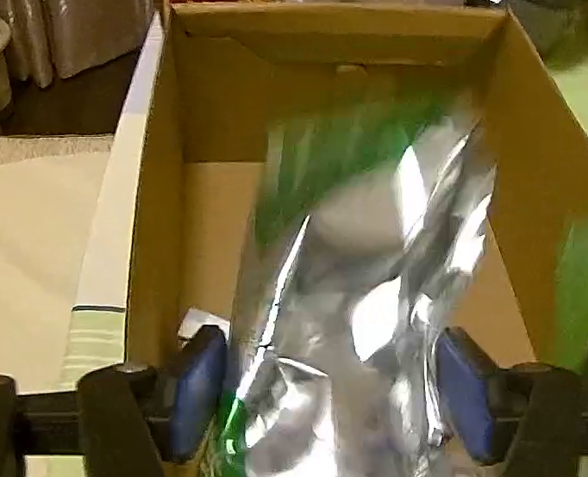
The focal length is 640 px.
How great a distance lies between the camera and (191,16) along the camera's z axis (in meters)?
0.364

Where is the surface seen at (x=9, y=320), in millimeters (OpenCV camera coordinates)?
(-326, 99, 687)

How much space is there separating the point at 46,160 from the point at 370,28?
0.611m

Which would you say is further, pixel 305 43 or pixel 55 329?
pixel 55 329

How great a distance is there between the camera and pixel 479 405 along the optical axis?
0.100m

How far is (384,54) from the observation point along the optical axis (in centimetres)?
39.1

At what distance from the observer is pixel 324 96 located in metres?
0.417

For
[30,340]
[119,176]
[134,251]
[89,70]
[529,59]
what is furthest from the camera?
[89,70]

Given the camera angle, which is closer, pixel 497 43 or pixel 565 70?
pixel 497 43

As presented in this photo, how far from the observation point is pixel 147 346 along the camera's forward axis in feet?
0.868

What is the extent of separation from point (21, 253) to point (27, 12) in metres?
0.985

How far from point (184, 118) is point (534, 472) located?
0.387 metres

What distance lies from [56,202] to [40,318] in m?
0.176

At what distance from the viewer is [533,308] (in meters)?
0.372

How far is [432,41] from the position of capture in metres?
0.385

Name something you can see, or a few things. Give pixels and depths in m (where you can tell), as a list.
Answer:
- open cardboard box [555, 145]: 0.332 m
- shiny foil bag [374, 291]

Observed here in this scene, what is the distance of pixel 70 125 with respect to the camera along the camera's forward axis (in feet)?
5.247

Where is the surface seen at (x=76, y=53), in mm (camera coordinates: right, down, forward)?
(-589, -483, 1607)
